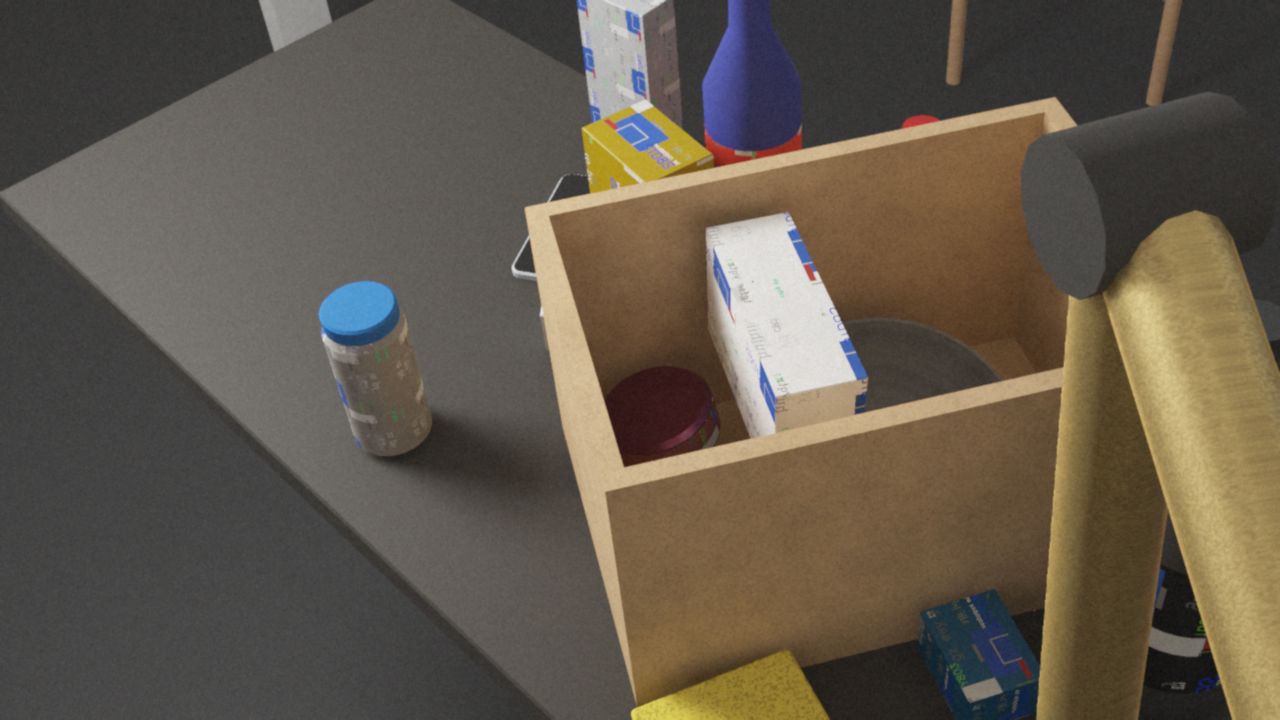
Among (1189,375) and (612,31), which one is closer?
(1189,375)

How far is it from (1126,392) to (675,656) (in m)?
0.452

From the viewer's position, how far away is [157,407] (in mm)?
2440

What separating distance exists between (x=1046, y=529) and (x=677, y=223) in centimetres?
31.8

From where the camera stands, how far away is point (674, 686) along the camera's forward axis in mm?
956

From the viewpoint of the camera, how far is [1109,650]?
63.7 cm

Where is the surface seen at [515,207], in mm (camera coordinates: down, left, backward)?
(-140, 114, -1346)

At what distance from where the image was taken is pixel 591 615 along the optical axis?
3.340 feet

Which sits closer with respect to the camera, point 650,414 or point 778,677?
point 778,677

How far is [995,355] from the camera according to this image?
115.9cm

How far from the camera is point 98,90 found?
10.296ft

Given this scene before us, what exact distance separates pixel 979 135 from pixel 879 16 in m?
2.170

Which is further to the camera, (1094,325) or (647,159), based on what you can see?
(647,159)

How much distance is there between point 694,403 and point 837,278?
0.483 ft

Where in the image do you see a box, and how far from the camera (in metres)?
[980, 659], 0.922 metres

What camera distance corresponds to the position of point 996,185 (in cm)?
105.7

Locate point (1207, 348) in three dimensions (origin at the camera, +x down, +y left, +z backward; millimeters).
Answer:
(-4, -183, -475)

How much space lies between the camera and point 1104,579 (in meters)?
0.610
